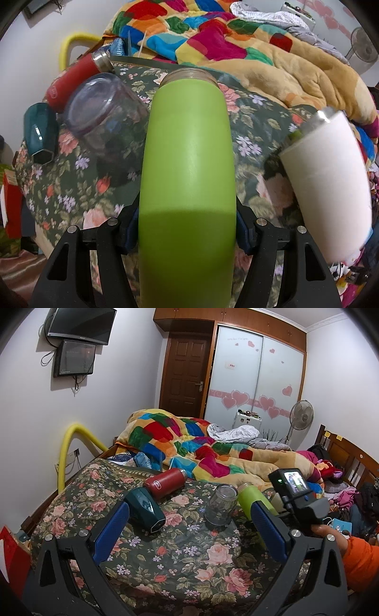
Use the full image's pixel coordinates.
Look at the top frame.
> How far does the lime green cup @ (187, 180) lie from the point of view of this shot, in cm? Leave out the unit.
7.4
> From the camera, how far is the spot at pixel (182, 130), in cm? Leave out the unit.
8.3
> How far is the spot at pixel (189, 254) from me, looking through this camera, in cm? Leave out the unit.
6.1
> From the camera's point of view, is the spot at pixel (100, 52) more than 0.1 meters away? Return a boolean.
True
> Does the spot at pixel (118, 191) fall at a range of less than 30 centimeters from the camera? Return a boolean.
True
